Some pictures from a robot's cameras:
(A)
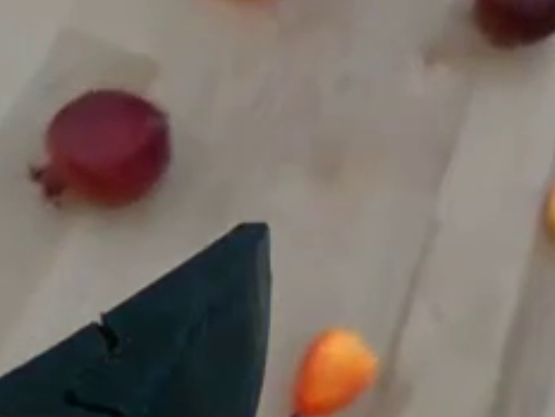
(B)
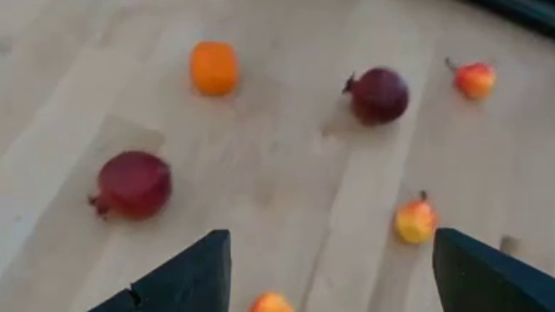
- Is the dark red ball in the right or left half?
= left
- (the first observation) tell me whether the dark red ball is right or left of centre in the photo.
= left
